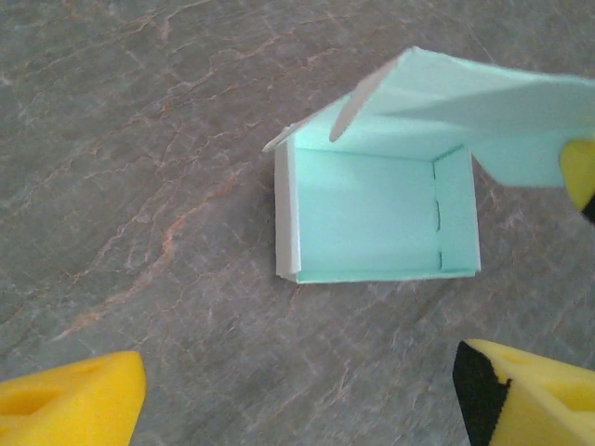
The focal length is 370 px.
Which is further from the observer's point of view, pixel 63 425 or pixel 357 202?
pixel 357 202

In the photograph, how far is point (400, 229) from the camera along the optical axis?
0.31m

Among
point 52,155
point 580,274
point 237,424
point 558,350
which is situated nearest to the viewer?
point 237,424

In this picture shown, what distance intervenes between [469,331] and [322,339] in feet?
0.42

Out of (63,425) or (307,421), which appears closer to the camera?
(63,425)

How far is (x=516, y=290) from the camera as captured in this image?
1.057ft

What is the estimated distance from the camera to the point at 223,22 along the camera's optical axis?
1.145 feet

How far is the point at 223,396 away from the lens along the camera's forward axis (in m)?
0.26

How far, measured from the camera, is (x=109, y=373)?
0.259ft

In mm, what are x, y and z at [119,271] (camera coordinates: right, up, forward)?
(-128, -35, 269)

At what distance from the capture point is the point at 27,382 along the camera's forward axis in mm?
74

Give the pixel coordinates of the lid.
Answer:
[465, 102]

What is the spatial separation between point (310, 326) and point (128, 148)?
0.671ft

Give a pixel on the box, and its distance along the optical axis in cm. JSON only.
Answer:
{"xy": [372, 217], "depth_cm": 30.8}

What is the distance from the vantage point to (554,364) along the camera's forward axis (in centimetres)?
7.5

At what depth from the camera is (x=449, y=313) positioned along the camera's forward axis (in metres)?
0.30

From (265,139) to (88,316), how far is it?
19.5 centimetres

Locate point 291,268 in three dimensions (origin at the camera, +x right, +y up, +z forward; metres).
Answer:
(-0.001, -0.029, 0.236)

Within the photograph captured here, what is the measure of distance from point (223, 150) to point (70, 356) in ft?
0.62
